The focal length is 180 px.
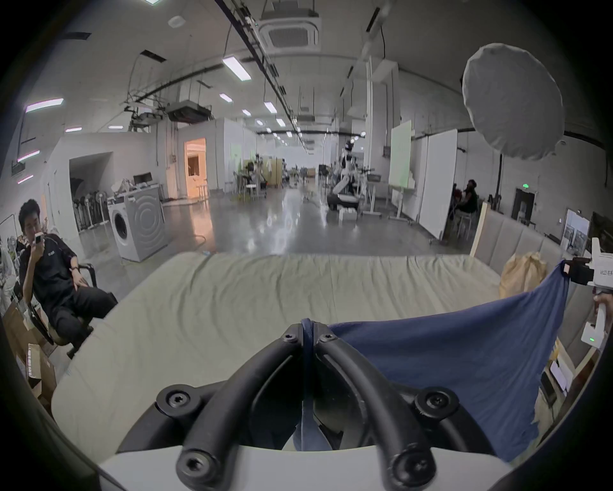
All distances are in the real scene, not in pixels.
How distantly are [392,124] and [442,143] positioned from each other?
3392mm

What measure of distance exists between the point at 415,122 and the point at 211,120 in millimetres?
7537

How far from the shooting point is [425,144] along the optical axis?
2.616m

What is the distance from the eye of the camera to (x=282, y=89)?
5.147 meters

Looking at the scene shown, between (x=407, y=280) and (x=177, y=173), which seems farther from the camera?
(x=177, y=173)

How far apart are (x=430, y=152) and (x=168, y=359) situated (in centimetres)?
393.4

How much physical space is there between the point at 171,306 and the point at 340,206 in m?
3.537

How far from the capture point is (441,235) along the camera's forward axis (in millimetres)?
2308

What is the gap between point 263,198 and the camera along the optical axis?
5.208m

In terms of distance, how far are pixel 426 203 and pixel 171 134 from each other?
8.212m

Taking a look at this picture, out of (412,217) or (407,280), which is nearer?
(407,280)

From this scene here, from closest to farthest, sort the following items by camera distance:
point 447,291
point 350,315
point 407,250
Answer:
point 350,315, point 447,291, point 407,250

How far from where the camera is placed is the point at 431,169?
2.533 metres

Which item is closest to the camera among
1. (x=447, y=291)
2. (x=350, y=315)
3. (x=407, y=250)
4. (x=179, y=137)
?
(x=350, y=315)

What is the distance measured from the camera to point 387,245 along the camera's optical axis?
233.2 cm

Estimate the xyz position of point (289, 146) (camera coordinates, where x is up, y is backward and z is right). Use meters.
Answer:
(3.786, -6.257, -0.656)

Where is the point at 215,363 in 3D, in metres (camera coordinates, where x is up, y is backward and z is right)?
(-0.302, -0.369, -0.235)

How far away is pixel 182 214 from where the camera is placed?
151.20 inches

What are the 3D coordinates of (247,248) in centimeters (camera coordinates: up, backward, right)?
(-3.0, -217.0, -72.4)

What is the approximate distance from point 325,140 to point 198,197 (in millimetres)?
5107

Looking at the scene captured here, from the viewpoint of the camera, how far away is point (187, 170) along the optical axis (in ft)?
18.463

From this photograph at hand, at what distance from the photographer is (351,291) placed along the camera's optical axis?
2.210 ft

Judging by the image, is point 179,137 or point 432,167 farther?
point 179,137
